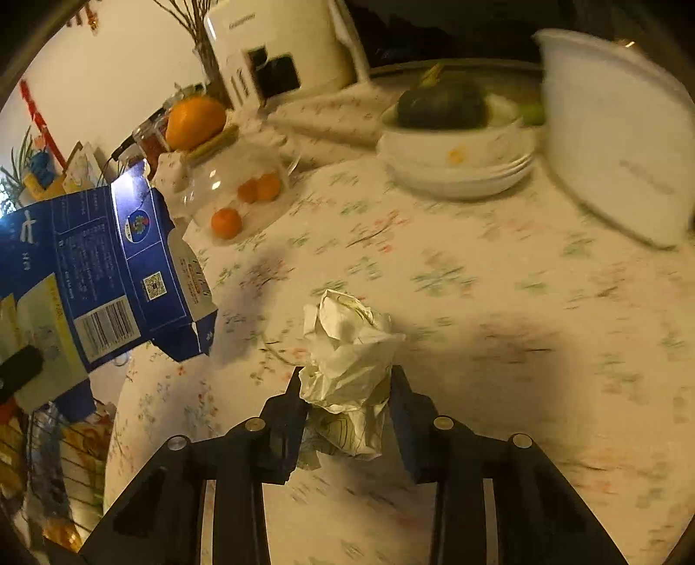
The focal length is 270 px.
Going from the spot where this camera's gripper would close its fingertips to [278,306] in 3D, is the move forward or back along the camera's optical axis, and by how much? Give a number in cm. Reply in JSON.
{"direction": "forward", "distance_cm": 8.0}

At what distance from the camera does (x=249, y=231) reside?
296 mm

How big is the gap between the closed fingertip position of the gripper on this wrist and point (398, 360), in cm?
4.0

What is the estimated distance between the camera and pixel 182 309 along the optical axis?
0.147m

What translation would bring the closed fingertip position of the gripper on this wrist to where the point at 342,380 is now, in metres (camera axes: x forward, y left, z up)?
(-0.036, 0.003, 0.010)

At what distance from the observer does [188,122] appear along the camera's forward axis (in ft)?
0.679

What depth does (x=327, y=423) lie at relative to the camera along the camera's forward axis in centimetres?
9.9

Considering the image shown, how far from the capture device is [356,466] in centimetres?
12.5

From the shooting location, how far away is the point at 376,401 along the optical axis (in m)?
0.102

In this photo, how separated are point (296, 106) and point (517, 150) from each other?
13.46 inches

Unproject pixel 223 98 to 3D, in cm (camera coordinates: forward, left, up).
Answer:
(42.2, 28.6, 47.5)

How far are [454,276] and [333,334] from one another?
4.57 inches

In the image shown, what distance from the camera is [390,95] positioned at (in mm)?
299

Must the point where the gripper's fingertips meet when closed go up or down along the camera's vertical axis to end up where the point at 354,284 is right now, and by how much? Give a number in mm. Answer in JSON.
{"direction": "up", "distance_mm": 53}

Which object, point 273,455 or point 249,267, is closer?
point 273,455

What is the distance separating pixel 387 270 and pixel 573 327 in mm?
142

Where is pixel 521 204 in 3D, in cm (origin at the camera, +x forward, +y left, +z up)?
(20.1, -16.2, 9.5)

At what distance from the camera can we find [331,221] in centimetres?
25.9

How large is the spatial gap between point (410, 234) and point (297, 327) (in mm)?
119

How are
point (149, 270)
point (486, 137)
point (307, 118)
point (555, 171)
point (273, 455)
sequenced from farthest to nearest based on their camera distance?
point (307, 118), point (555, 171), point (486, 137), point (149, 270), point (273, 455)

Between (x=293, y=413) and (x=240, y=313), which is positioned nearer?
(x=293, y=413)

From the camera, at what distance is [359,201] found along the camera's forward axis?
0.267 meters

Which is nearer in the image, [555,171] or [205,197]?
[555,171]

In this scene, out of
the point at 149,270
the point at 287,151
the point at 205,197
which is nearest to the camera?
the point at 149,270

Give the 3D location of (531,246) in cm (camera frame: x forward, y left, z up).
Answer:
(17.2, -14.4, 4.7)

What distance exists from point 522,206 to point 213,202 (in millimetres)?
350

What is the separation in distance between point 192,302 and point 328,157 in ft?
1.149
